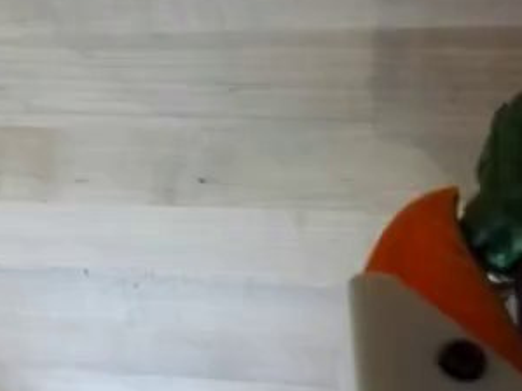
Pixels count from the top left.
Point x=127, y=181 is 0.000 metres above the table.
